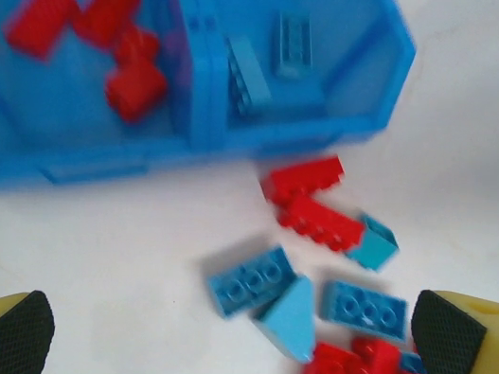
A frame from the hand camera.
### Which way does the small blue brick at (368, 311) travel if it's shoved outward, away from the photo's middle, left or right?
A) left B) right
B) right

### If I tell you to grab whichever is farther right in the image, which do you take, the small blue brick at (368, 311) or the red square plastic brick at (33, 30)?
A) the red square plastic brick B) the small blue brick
B) the small blue brick

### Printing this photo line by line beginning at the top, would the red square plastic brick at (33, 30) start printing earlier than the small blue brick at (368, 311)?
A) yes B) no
A) yes

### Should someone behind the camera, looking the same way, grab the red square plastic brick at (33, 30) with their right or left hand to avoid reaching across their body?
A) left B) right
A) left

